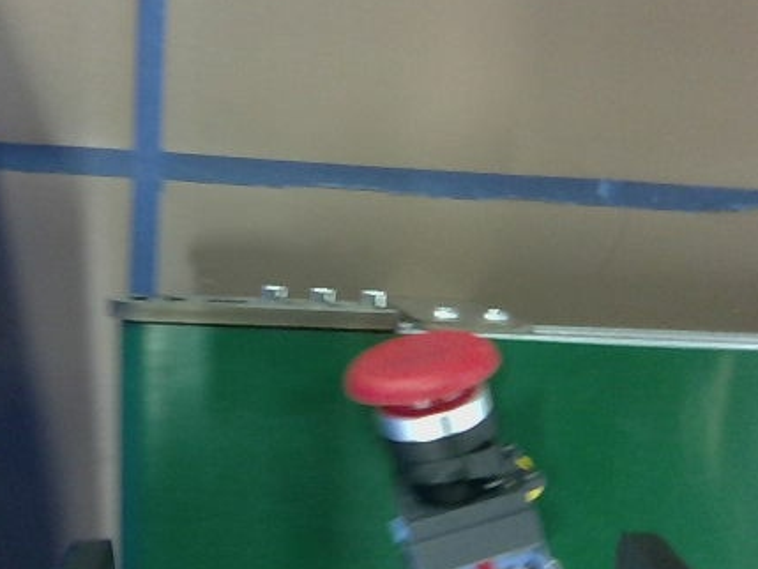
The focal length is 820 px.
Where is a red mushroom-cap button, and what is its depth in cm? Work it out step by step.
Position in the image: (433, 366)
Edge pixels: (345, 381), (499, 356)
Size in the image = sqrt((499 - 345)^2 + (381 - 356)^2) = 156 px
Actual size: about 4.4 cm
Depth = focal length * actual size / size in the image = 820 * 4.4 / 156 = 23.1 cm
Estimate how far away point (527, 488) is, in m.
0.240
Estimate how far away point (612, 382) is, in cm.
25.0
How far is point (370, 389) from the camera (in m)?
0.230
